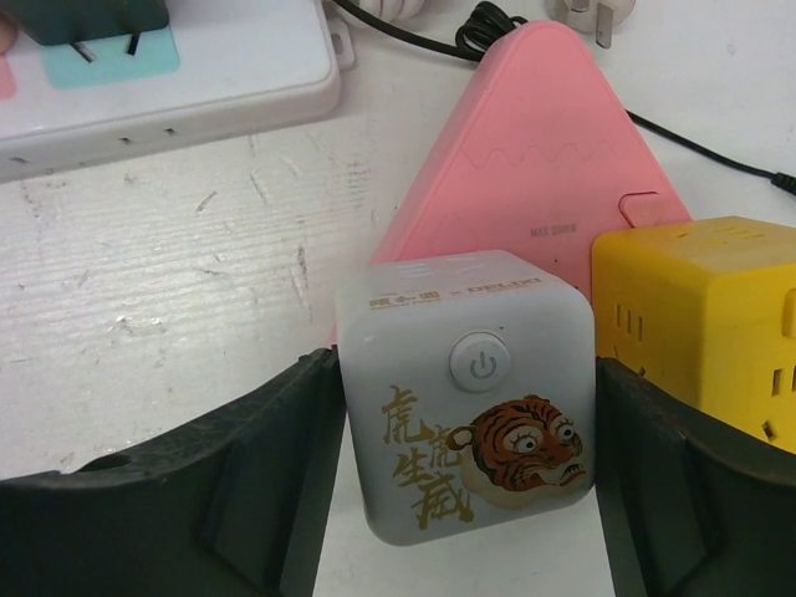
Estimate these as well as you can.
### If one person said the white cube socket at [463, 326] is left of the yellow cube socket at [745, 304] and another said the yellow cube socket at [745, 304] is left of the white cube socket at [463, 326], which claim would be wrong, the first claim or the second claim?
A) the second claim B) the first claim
A

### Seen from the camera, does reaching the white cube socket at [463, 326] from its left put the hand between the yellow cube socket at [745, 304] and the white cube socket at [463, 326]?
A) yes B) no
B

